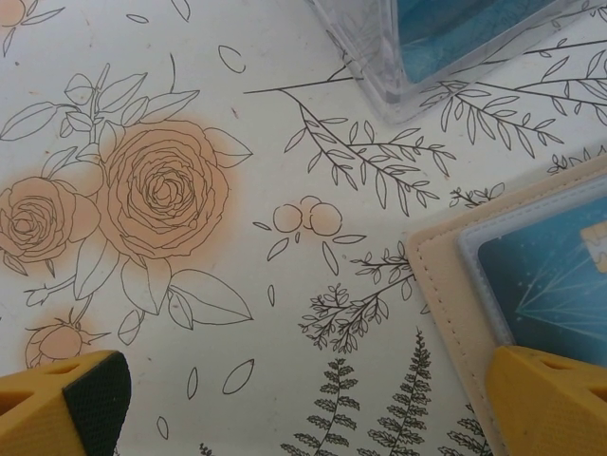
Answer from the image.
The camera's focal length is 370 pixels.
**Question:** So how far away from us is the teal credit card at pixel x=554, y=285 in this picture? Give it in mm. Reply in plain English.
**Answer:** The teal credit card at pixel x=554, y=285 sits 95 mm from the camera.

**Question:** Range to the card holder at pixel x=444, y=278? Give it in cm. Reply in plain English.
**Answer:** The card holder at pixel x=444, y=278 appears at a camera distance of 10.0 cm.

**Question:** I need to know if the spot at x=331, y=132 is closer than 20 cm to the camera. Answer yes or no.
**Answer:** Yes.

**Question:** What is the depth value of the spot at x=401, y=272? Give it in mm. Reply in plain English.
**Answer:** The spot at x=401, y=272 appears at a camera distance of 101 mm.

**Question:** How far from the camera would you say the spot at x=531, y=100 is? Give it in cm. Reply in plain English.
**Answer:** The spot at x=531, y=100 is at a depth of 10.1 cm.

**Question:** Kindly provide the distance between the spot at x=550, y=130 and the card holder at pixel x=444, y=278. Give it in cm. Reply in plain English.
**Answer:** The direct distance between the spot at x=550, y=130 and the card holder at pixel x=444, y=278 works out to 4.9 cm.

